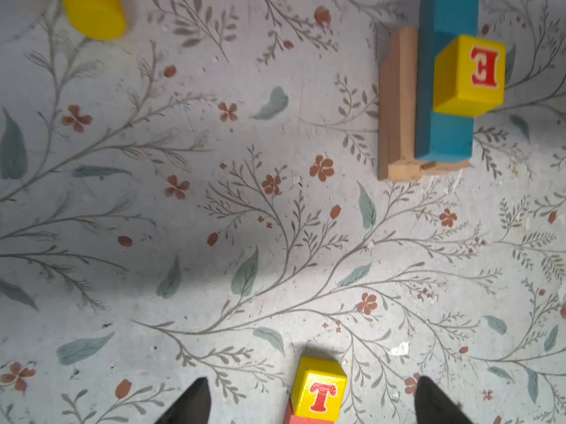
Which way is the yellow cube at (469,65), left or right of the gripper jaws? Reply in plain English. Horizontally, the yellow cube at (469,65) is offset from the gripper to the right.
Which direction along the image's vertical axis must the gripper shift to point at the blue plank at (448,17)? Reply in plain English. Seen from the hand camera, aiming at the blue plank at (448,17) calls for a shift up.
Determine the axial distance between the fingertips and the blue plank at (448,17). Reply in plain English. The approach-axis offset between the TCP and the blue plank at (448,17) is 0.126 meters.
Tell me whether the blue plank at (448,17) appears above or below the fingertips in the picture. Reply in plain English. The blue plank at (448,17) appears above the fingertips in the picture.
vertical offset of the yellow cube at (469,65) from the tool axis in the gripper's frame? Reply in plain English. In gripper coordinates, the vertical delta from the gripper's pointing axis to the yellow cube at (469,65) is 0.100 meters up.
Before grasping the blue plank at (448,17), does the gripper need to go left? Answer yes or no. no
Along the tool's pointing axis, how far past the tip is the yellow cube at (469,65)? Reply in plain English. Moving straight along its axis, the tool tip reaches the level of the yellow cube at (469,65) after 0.093 meters.
